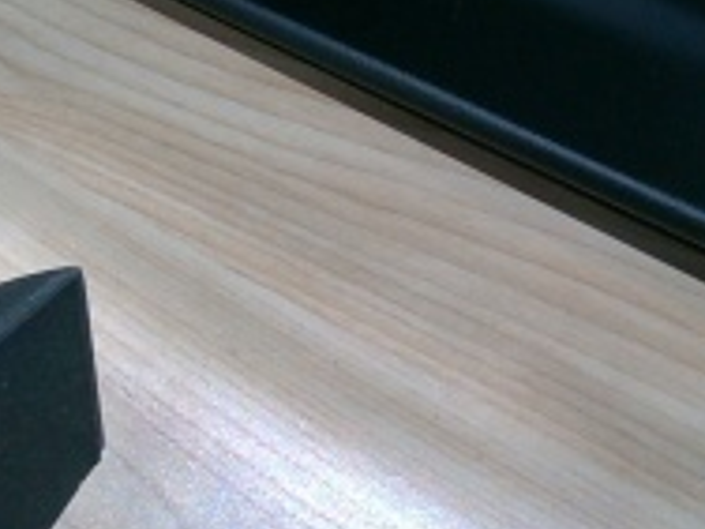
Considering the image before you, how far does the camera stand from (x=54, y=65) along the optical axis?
0.267 metres

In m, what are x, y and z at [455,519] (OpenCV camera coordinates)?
(0.023, 0.056, 0.180)

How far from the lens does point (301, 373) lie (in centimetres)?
20.0

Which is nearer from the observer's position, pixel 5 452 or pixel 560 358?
pixel 5 452

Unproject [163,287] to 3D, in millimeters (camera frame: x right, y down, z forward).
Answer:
(-48, 6, 212)

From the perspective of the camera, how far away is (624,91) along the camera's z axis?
0.270 m

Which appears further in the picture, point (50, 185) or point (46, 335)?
point (50, 185)

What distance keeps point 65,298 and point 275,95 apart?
0.190m

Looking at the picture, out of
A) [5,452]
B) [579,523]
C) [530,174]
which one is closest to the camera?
[5,452]

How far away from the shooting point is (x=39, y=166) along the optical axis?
0.773ft

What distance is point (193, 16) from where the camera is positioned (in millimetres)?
292

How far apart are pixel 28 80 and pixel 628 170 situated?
188mm

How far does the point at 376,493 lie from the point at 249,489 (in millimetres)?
28

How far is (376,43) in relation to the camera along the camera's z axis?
270 mm

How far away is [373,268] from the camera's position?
0.226 m

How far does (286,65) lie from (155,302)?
0.107 m

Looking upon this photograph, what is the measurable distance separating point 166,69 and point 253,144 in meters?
0.045

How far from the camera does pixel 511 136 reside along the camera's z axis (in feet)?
0.824

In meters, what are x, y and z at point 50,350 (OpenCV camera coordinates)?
(-0.031, 0.009, 0.087)

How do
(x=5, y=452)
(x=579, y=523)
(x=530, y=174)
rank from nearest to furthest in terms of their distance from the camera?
(x=5, y=452), (x=579, y=523), (x=530, y=174)

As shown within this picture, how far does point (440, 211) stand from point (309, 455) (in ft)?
0.293

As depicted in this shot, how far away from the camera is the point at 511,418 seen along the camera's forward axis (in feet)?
0.653

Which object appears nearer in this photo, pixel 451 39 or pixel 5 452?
pixel 5 452
